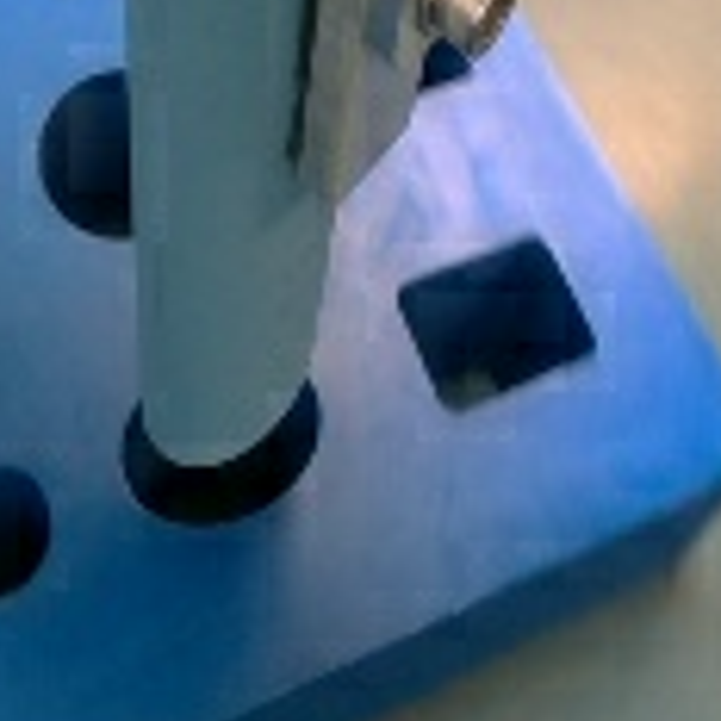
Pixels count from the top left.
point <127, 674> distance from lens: 0.192m.
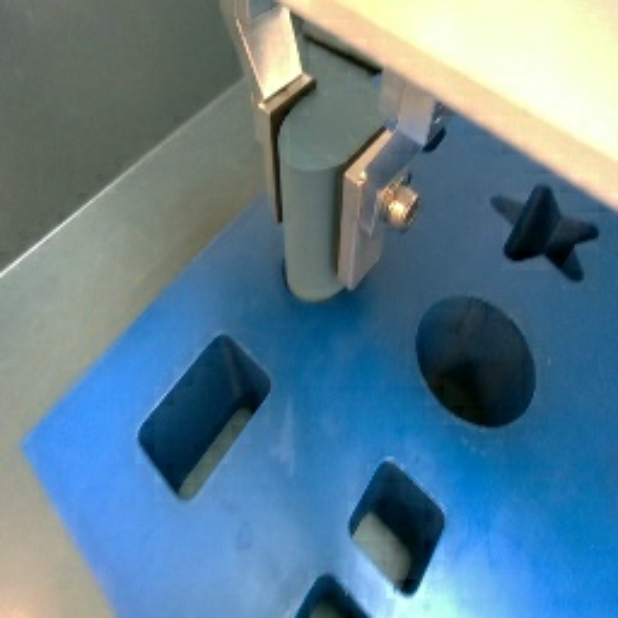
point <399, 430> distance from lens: 0.126m.
